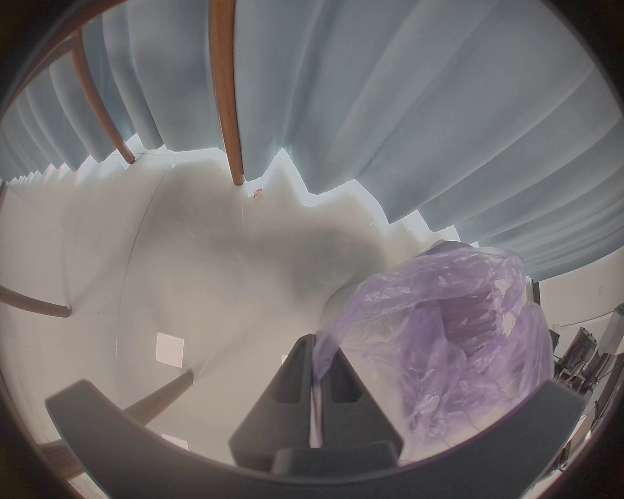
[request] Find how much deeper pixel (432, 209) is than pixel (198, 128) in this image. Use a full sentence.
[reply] Pixel (432, 209) sits deeper in the scene than pixel (198, 128), by 131mm.
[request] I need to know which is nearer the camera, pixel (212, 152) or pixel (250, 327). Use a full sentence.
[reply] Of pixel (250, 327) and pixel (212, 152), the one nearer the lens is pixel (250, 327).
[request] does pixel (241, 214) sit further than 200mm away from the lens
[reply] yep
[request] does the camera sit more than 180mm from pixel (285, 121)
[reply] yep
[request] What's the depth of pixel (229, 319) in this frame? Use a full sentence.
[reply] From where the picture was taken, pixel (229, 319) is about 281mm away.
